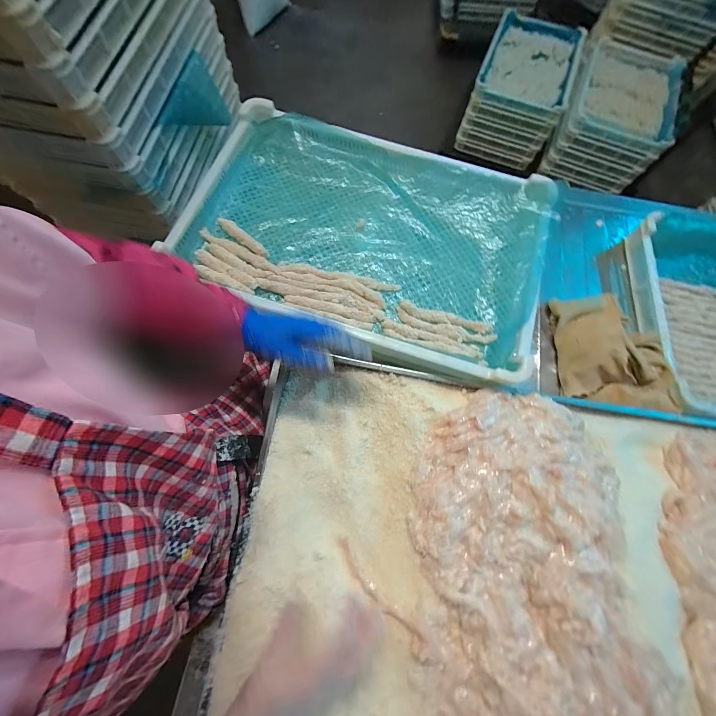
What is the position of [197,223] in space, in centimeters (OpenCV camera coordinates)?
(-27.8, -23.3, 52.8)

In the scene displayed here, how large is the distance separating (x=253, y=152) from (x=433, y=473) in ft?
2.154

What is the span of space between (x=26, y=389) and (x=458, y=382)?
1.479 feet

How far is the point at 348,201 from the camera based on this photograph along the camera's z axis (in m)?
0.571

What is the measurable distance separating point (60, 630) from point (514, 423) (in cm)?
45.4

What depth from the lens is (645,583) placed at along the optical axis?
1.155ft

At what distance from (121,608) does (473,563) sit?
1.118 ft

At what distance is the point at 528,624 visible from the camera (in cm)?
33.0

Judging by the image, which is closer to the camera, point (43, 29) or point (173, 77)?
point (43, 29)

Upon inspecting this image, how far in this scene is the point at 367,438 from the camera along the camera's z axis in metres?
0.446

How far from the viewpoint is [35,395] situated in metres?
0.177

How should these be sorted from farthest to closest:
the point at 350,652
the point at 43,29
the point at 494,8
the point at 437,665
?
the point at 494,8, the point at 43,29, the point at 437,665, the point at 350,652

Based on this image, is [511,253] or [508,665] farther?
[511,253]

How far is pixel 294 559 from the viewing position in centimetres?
38.0

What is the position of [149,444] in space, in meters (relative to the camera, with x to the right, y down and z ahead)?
(-0.152, 0.063, 0.221)

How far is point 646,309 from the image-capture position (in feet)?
1.889

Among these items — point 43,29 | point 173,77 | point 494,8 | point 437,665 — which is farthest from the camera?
point 494,8

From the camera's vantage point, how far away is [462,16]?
1.813 metres

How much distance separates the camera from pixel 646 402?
1.622 feet

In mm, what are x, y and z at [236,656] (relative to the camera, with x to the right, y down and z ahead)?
(-137, 337, 343)

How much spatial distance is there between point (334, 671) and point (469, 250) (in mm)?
599

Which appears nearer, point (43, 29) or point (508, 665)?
point (508, 665)

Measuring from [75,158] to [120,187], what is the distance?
85mm
